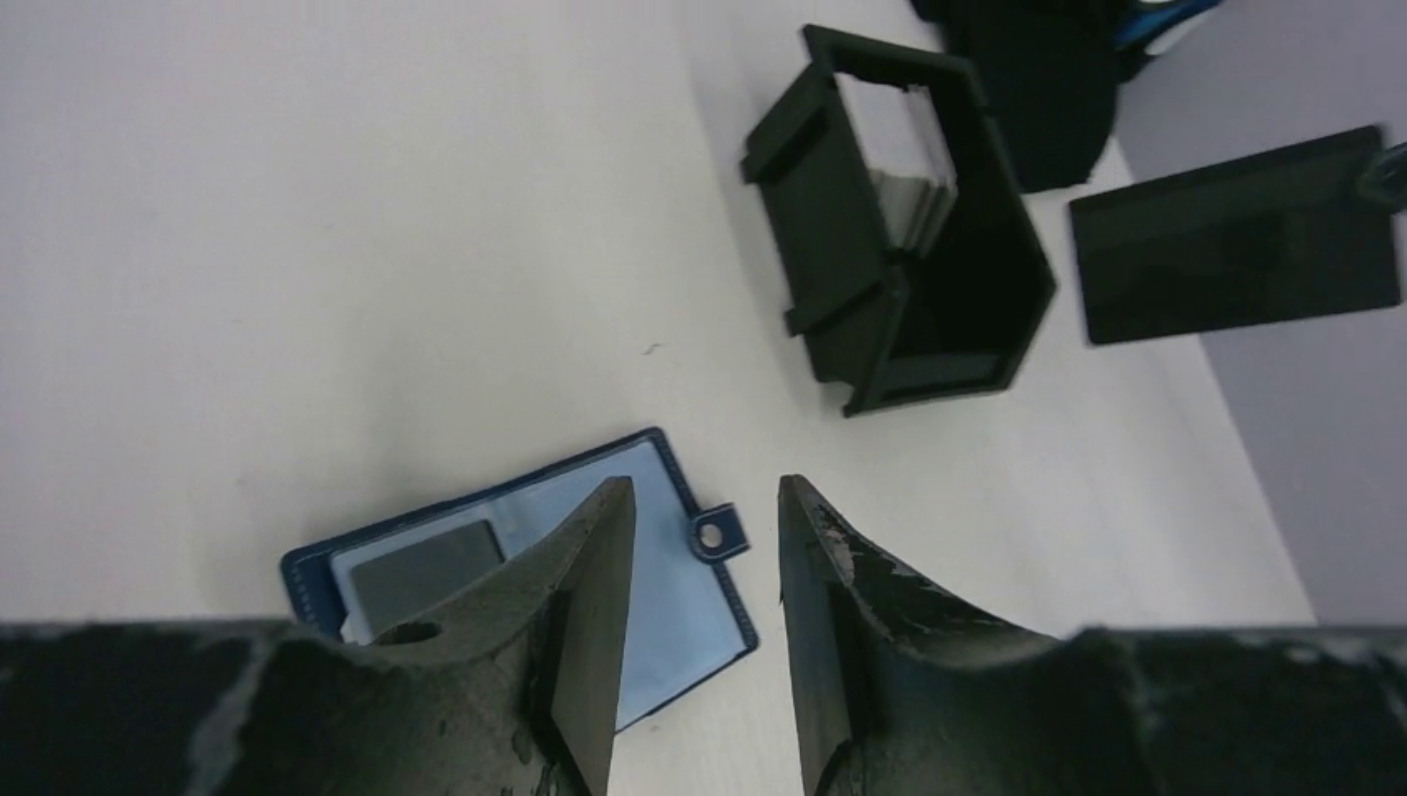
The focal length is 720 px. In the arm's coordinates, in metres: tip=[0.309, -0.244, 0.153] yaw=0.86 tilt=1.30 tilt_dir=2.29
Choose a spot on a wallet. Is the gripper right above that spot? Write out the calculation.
Wallet: at (364, 579)
Spot straight below the gripper: (528, 580)
Error right in the image ≈ -0.057 m
Error up in the image ≈ -0.007 m
Image right, in the arm's axes = (cos(yaw), sin(yaw)) = (cos(0.86), sin(0.86)) = (0.652, 0.758)
Image up, in the arm's axes = (-sin(yaw), cos(yaw)) = (-0.758, 0.652)
Move = error right · image right + error up · image up = -0.057 · (0.652, 0.758) + (-0.007) · (-0.758, 0.652) = (-0.032, -0.048) m
New position = tip + move = (0.309, -0.244) + (-0.032, -0.048) = (0.277, -0.292) m
Length of the move = √((-0.032)² + (-0.048)²) = 0.058 m
Lined up (within 0.02 m)? 0.058 ≥ 0.02, so no
